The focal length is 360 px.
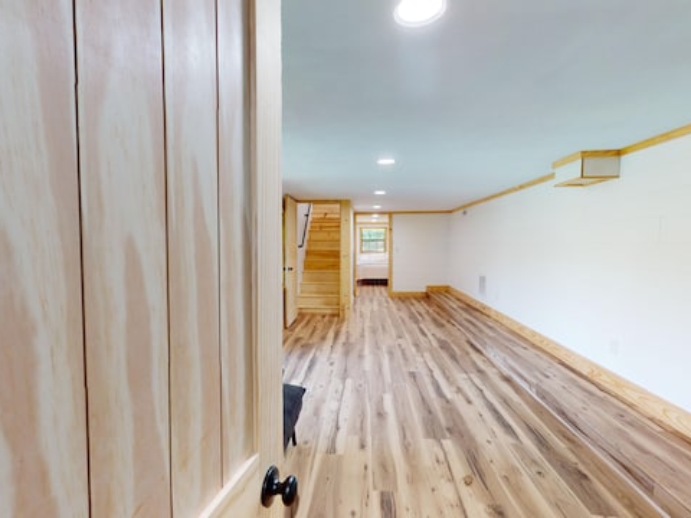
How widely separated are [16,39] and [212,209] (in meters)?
0.29

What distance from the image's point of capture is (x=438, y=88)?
1.86 metres

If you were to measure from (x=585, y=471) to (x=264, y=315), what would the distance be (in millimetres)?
2447

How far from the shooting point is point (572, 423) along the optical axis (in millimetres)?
2713

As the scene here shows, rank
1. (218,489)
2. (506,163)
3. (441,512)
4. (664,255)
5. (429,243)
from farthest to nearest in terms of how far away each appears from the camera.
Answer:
(429,243)
(506,163)
(664,255)
(441,512)
(218,489)

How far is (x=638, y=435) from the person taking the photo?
257 centimetres

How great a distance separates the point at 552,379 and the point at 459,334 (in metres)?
1.64

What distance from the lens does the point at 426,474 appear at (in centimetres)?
213

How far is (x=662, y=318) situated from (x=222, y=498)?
3.36 m

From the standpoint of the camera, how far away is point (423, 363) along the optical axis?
3.97 m

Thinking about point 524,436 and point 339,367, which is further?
point 339,367

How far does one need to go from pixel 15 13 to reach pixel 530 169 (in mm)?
4319

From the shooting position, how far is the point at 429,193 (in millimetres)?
5557

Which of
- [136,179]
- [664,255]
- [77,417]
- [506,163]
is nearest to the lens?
[77,417]

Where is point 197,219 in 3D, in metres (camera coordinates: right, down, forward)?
(-0.21, -0.06, 0.49)

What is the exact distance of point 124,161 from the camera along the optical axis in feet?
1.22

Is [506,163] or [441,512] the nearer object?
[441,512]

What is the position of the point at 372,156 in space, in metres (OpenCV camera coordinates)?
(0.22, -0.91, 3.19)

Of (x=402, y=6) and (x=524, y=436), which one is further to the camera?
(x=524, y=436)

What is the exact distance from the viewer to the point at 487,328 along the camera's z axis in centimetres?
538

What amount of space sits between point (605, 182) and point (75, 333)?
13.4 feet

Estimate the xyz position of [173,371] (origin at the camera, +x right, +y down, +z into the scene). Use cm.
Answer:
(-22, 14, 45)

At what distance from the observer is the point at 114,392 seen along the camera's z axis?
36 centimetres
